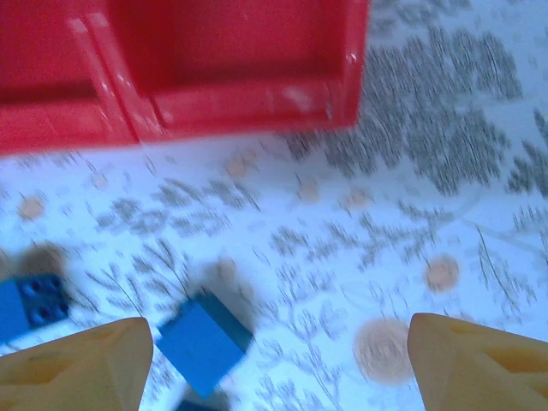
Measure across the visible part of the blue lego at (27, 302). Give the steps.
Actual size ≈ 3.0 cm
Edge pixels: (21, 277), (35, 328)
Size in the image = √((35 - 21)² + (328 - 277)²) = 53 px
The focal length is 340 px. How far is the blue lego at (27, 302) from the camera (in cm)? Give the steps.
Distance = focal length · actual size / size in the image = 340 · 3.0 / 53 = 19.2 cm
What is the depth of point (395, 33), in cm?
21.5
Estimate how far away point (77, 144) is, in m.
0.186
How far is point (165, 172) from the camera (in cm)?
21.4
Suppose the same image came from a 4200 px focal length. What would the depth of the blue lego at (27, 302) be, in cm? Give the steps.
Distance = focal length · actual size / size in the image = 4200 · 3.0 / 53 = 237.7 cm
